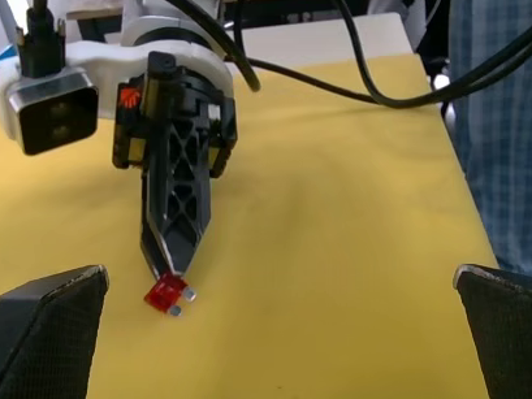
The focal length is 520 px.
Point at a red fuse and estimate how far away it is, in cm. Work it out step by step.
Position in the image: (164, 295)
Edge pixels: (159, 309), (182, 281)
Apparent size = √((182 - 159)² + (309 - 281)²) = 36 px
Real size ≈ 1.7 cm
Distance from the camera = focal length · real size / apparent size = 520 · 1.7 / 36 = 24.6 cm
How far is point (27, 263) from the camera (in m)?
0.282
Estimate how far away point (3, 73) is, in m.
0.246
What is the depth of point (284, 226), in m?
0.276
